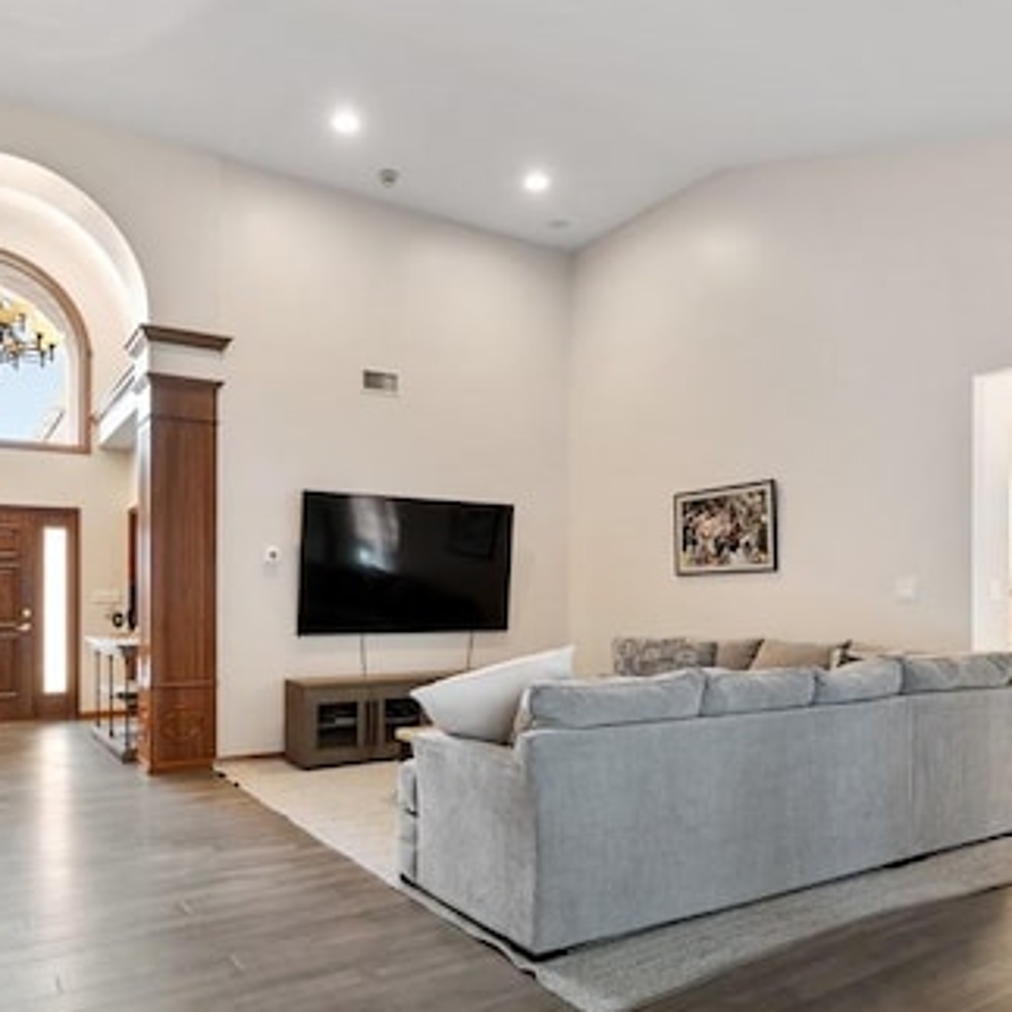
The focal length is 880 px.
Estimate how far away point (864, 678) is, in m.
3.62
